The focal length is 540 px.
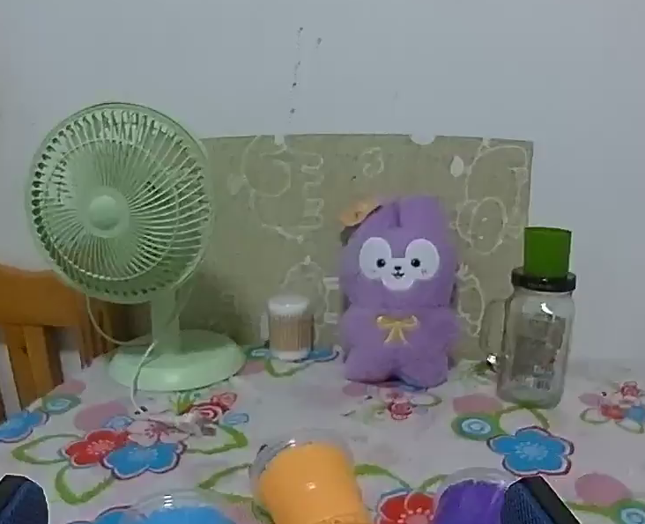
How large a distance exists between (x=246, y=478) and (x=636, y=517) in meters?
0.325

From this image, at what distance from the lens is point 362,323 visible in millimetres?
615

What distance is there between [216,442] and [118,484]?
0.107 m

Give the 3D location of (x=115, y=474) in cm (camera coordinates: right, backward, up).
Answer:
(-17.7, -41.7, -18.1)

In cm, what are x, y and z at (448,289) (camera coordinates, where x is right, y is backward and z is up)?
(14.7, -61.8, -3.0)

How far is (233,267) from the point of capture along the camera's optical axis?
0.737 meters

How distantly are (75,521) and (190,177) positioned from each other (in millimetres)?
340

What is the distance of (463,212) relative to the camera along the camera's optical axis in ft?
2.196

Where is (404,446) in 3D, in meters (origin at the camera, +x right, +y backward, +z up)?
(0.077, -0.473, -0.167)

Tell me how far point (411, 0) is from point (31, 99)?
0.578 m

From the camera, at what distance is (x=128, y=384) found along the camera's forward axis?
60.1cm

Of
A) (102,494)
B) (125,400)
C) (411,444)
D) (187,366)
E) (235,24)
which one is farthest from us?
(235,24)

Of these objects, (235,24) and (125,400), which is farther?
(235,24)

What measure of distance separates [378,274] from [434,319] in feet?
0.267

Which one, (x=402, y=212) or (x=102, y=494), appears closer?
(x=102, y=494)

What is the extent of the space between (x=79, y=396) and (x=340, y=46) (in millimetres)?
536

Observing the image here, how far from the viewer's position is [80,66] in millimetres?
715

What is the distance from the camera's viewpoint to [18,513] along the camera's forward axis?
3.30 inches

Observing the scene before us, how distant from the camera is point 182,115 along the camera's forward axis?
0.708 m

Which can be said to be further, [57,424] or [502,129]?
[502,129]

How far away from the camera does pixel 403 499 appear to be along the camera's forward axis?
1.273 ft

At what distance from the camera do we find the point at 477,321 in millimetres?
687

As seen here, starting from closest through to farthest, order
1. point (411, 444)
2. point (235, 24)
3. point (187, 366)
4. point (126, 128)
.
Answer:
point (411, 444) < point (126, 128) < point (187, 366) < point (235, 24)
